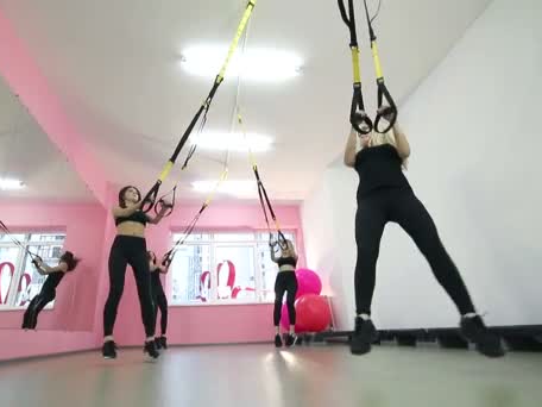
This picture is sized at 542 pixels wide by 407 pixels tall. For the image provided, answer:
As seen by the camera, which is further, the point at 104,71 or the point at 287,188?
the point at 287,188

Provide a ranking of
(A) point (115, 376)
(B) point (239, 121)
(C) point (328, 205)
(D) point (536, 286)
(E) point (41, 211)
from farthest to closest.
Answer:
(C) point (328, 205) > (B) point (239, 121) > (E) point (41, 211) > (D) point (536, 286) > (A) point (115, 376)

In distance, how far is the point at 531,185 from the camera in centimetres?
279

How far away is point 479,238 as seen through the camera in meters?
3.22

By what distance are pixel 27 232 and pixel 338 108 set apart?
4.22 m

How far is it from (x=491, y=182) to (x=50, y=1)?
4.34 m

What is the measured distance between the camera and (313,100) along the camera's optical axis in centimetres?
456

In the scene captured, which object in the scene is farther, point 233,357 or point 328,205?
point 328,205

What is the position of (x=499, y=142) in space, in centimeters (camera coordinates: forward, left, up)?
(308, -198, 54)

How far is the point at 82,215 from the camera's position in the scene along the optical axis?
4.82m

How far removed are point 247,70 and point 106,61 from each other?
1.62m

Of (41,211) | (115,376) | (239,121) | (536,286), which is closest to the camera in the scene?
(115,376)

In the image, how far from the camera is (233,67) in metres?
3.82

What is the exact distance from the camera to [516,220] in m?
2.88

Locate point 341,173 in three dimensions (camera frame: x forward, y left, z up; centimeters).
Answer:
(619, -128, 56)

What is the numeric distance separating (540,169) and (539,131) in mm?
297

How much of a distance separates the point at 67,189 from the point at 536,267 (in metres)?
5.22

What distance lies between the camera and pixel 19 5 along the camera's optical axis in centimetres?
278

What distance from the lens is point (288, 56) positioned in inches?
148

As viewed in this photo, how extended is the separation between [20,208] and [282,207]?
5.66 meters

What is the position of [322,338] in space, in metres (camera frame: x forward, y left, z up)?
(5.21, -0.79, -2.11)

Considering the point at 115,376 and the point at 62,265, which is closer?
the point at 115,376

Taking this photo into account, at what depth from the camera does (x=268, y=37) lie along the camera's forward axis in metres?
3.46
